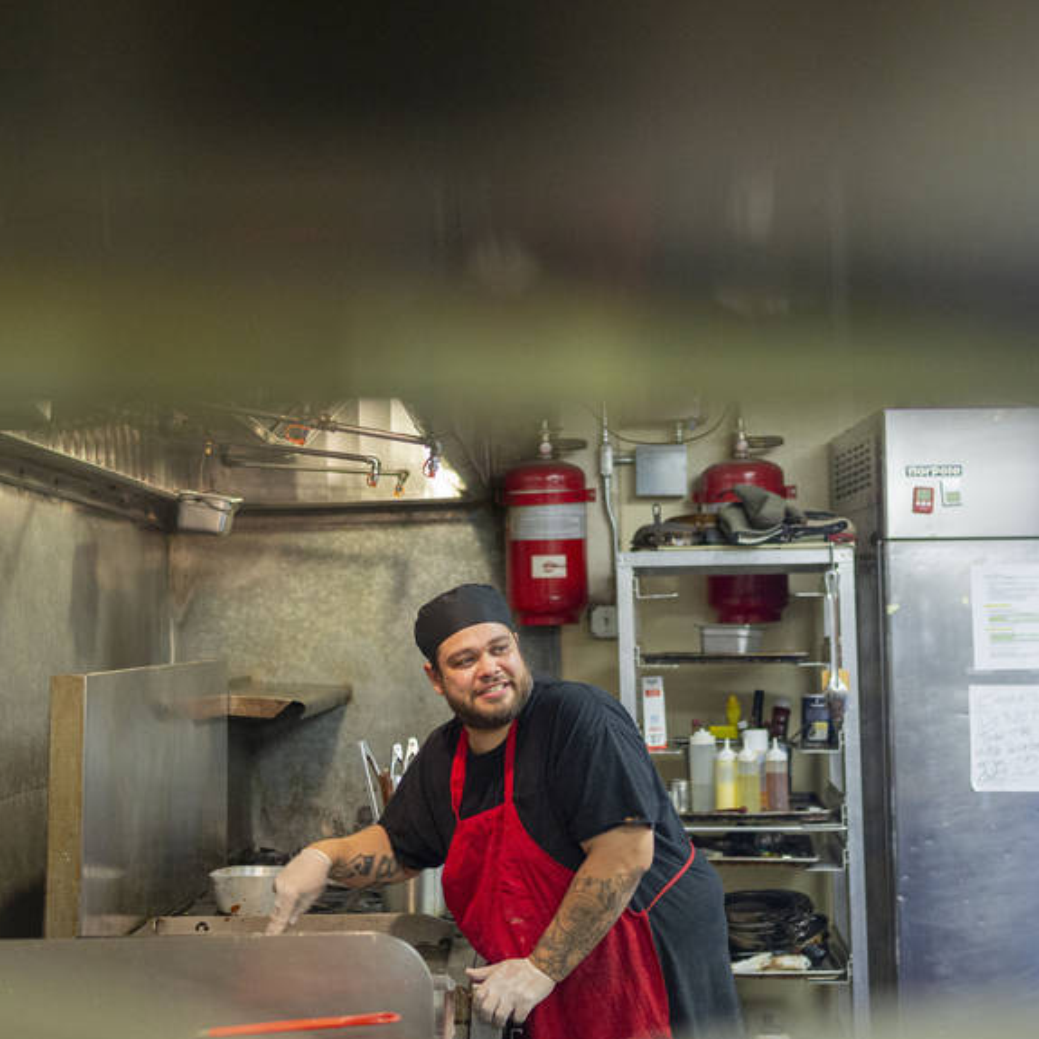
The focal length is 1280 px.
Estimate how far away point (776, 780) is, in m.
3.92
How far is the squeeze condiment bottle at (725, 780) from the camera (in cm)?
391.4
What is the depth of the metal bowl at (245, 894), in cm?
281.4
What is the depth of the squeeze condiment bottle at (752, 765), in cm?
394.3
